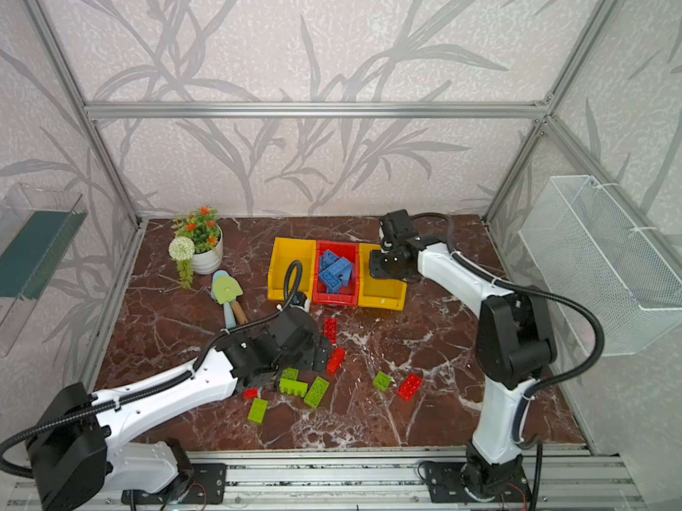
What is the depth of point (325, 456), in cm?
79.9
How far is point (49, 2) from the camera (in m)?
0.786
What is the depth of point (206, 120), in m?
1.001
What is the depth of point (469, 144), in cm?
107.1
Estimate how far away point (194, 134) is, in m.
1.035
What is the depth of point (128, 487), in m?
0.559
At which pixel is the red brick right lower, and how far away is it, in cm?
(410, 387), 86.0 cm
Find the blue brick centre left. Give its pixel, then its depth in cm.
(331, 283), 101.0 cm
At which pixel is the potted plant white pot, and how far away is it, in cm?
(197, 246), 98.4 cm
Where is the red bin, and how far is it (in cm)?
(348, 296), 99.7 cm
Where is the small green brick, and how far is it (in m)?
(382, 381), 0.873 m
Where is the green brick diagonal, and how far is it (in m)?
(316, 392), 0.850 m
